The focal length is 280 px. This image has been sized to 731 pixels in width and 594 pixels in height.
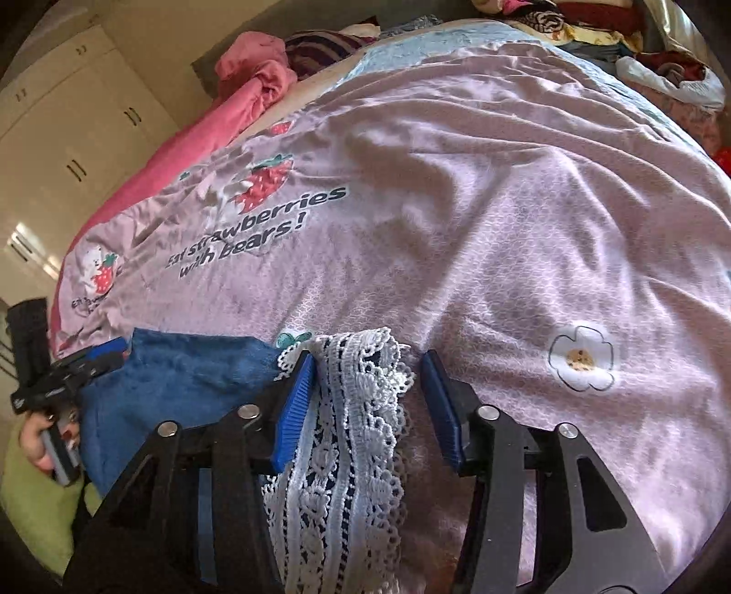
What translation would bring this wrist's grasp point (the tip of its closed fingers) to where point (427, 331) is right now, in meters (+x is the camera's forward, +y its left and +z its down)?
(-0.017, -0.024, -0.021)

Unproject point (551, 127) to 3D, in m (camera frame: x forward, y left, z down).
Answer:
(0.150, -0.140, -0.124)

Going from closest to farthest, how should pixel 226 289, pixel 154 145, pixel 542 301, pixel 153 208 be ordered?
pixel 542 301, pixel 226 289, pixel 153 208, pixel 154 145

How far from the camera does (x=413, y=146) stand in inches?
7.47

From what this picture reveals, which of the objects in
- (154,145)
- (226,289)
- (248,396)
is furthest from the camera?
(154,145)

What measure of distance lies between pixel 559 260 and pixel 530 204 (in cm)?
3.2

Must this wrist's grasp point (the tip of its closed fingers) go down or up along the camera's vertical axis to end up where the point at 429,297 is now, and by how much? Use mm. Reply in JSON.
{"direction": "up", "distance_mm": 34}

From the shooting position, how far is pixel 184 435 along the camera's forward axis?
63 mm

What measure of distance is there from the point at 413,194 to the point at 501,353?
119mm

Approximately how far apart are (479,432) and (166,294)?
339mm

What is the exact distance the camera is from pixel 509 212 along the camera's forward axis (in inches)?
4.63

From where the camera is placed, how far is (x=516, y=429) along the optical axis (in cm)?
6.3

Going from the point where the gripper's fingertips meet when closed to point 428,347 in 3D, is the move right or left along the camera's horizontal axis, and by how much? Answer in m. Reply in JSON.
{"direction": "right", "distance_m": 0.025}

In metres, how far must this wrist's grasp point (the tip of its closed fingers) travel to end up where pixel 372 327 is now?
0.020

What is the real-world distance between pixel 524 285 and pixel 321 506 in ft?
0.388

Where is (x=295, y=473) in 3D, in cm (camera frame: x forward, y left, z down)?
(9.2, 2.7, 7.1)

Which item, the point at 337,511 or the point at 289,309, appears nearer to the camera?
the point at 337,511

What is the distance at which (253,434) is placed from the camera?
0.067m

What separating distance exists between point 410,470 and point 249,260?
0.205 meters

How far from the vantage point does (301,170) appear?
0.286 meters

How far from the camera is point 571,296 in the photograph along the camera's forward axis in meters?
0.096

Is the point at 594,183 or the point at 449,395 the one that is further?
the point at 594,183

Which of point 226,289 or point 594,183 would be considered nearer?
point 594,183

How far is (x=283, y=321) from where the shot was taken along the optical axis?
16.8 centimetres

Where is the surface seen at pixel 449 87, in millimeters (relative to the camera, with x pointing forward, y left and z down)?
(271, -105, -253)

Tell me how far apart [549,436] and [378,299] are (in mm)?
99

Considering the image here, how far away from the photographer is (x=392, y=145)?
20.9 cm
